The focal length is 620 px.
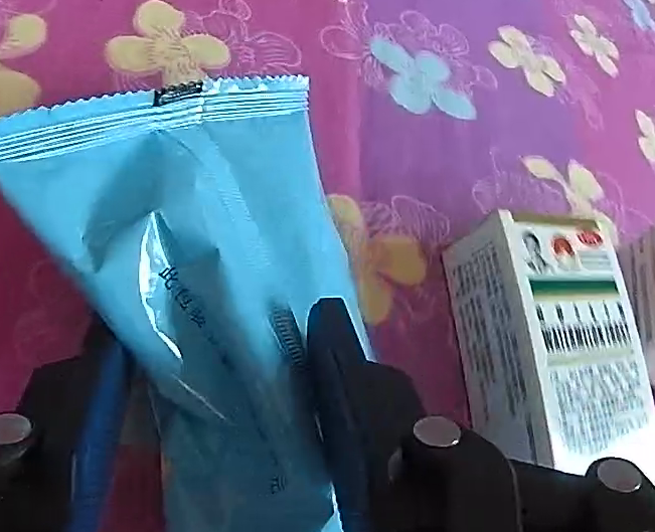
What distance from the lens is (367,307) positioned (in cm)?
16.4

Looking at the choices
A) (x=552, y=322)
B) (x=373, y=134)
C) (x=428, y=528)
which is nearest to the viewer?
(x=428, y=528)

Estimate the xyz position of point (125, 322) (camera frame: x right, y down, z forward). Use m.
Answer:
(-0.034, 0.010, 0.102)

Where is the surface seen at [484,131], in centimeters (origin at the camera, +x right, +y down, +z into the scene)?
(5.8, -4.7, 21.6)

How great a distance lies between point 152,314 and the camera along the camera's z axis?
104 millimetres

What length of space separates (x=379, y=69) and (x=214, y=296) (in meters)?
0.126

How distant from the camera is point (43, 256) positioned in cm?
13.0

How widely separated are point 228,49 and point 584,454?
0.500 ft

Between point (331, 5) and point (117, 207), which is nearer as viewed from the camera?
point (117, 207)

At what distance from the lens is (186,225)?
0.109 m

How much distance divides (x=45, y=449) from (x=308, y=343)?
0.169ft

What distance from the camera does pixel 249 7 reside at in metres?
0.190

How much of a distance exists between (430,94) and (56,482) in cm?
18.0

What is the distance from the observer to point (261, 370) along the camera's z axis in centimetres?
10.8

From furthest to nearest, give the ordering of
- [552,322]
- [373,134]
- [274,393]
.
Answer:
1. [373,134]
2. [552,322]
3. [274,393]

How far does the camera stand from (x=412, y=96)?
20.6 centimetres

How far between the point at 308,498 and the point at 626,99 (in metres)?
0.266

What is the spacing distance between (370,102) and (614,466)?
145mm

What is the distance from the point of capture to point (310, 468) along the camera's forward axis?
107 millimetres

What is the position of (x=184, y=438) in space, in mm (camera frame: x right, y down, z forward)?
(-25, 32, 108)

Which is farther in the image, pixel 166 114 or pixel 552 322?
pixel 552 322

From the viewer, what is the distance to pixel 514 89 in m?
0.238

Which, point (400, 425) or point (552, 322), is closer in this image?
point (400, 425)
